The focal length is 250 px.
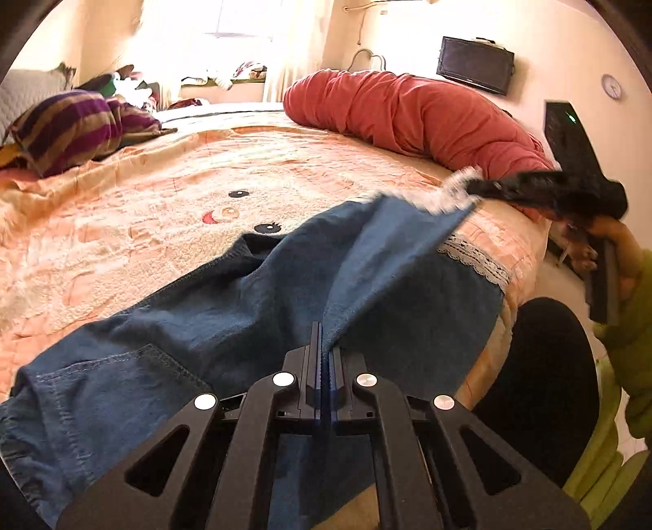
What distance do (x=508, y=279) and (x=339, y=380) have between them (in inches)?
11.21

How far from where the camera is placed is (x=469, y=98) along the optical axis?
0.539 meters

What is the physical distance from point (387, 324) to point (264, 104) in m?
1.705

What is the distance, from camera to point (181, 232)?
0.263 metres

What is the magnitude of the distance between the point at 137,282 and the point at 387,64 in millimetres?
3320

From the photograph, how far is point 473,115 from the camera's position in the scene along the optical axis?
55.1 cm

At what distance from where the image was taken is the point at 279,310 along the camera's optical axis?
0.538ft

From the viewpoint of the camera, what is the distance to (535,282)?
325 mm

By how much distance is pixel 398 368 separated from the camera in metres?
0.157

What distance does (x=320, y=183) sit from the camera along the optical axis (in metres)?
0.425

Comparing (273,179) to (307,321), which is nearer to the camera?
(307,321)

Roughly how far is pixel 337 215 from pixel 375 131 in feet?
2.110

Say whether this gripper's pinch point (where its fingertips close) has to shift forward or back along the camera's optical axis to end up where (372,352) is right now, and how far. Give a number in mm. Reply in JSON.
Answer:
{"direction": "forward", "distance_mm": 28}

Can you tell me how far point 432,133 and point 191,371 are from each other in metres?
0.827

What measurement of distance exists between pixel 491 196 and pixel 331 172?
1.107ft

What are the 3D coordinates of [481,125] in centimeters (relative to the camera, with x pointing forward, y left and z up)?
(56.0, -47.9, 43.7)

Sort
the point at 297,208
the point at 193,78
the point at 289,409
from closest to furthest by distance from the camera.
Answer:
the point at 289,409 < the point at 297,208 < the point at 193,78

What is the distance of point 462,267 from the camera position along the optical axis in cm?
25.5

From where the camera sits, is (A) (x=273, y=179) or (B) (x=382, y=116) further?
(B) (x=382, y=116)

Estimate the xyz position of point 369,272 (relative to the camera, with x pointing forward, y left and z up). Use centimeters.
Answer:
(17.0, -3.1, -0.3)

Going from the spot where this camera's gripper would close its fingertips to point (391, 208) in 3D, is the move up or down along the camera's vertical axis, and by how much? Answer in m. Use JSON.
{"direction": "up", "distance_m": 0.092}

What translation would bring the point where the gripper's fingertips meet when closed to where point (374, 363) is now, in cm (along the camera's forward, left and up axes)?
(2.4, -3.3, -2.8)

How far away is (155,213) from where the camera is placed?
0.291 m

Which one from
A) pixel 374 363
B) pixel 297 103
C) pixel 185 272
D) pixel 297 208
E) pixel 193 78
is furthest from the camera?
pixel 193 78

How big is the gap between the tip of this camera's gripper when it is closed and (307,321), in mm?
34

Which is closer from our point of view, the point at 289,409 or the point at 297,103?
the point at 289,409

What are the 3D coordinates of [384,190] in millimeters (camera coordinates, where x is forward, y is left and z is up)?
(439, -112, 145)
